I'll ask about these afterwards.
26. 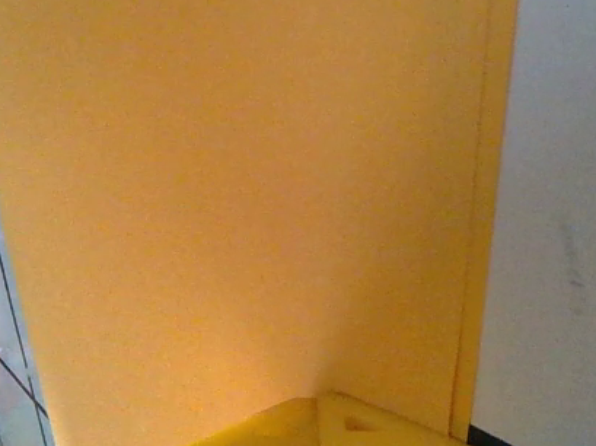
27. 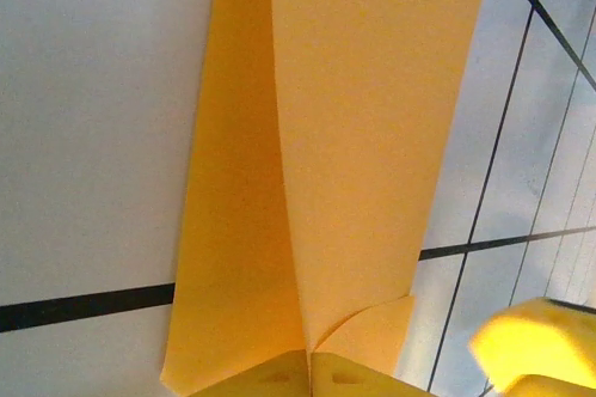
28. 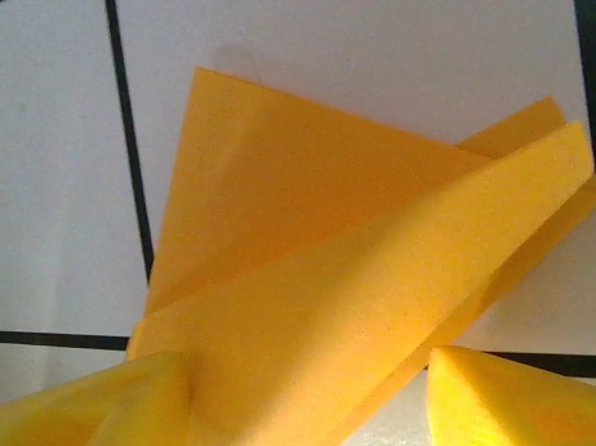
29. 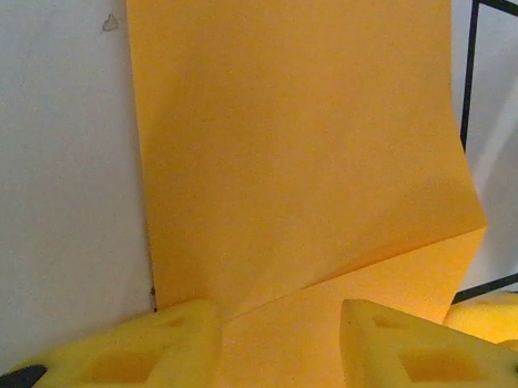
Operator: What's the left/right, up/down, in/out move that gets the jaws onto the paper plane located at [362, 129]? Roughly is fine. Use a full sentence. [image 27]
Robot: In the end effector's own frame, reaching the paper plane located at [362, 129] takes a move of 1 cm to the right, 4 cm up and 4 cm forward.
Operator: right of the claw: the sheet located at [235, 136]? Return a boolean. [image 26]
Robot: False
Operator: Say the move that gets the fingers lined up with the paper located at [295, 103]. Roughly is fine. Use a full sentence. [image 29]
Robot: To center the paper located at [295, 103] on the tool axis, the gripper moves 0 cm to the right and 4 cm up.
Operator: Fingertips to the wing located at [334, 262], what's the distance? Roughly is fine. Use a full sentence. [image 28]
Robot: The distance separating the wing located at [334, 262] from the fingertips is 2 cm.
